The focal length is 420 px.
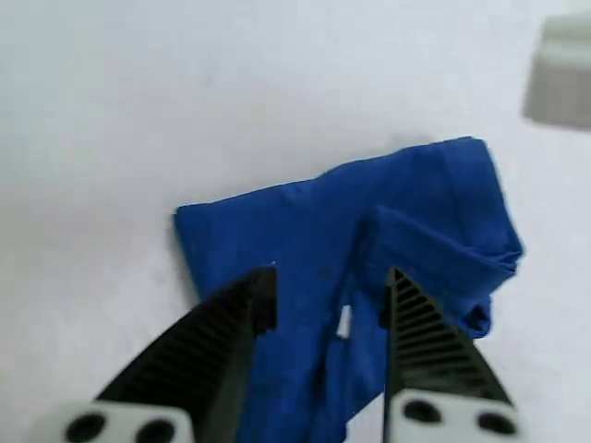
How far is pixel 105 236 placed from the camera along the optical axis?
24.1 centimetres

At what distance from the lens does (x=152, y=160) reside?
244mm

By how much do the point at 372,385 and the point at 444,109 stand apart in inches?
6.73

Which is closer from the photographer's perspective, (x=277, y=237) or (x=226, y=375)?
(x=226, y=375)

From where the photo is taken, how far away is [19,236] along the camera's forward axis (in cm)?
23.8

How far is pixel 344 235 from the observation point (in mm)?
238

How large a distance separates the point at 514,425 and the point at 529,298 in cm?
21.5

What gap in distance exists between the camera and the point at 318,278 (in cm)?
24.0

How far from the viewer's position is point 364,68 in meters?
0.256

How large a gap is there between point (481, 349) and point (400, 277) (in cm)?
16.7

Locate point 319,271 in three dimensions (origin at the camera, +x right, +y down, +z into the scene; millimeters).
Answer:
(14, 29, 240)

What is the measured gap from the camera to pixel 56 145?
9.54 inches

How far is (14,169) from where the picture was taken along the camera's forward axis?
0.240 m

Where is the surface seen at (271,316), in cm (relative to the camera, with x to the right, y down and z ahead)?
(-0.7, 2.8, 12.3)

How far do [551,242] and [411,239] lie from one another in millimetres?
101

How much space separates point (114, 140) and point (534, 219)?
0.258 metres

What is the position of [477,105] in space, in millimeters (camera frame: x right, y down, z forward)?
(113, -72, 259)

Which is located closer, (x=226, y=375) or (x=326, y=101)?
(x=226, y=375)

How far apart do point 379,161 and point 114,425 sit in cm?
19.9

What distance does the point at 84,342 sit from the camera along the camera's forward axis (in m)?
0.242
